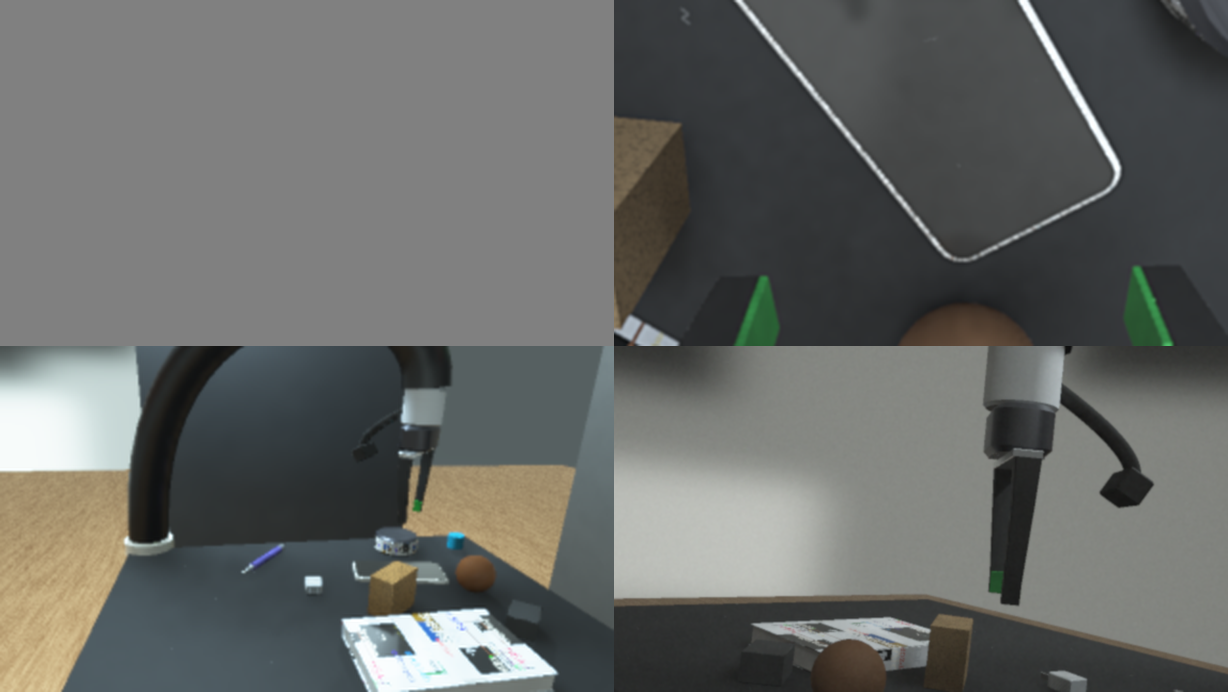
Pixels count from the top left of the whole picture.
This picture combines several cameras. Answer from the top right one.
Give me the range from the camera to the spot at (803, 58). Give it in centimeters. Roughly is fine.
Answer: 20 cm.
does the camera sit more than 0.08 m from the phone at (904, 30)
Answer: Yes
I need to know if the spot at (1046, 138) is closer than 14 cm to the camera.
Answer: No
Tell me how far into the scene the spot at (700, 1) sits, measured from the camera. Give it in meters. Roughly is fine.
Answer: It's 0.20 m away.
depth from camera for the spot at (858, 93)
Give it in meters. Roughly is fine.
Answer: I'd say 0.20 m.
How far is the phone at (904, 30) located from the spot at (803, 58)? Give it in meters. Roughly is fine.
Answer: About 0.03 m apart.
